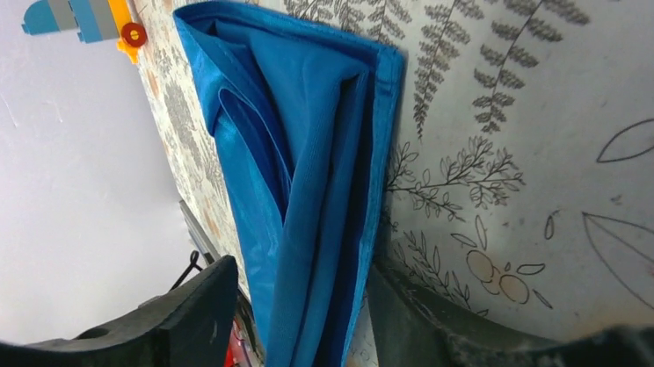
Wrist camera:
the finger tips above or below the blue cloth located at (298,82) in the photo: below
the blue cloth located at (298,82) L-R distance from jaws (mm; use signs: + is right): -1
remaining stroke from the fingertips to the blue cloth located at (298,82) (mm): 34
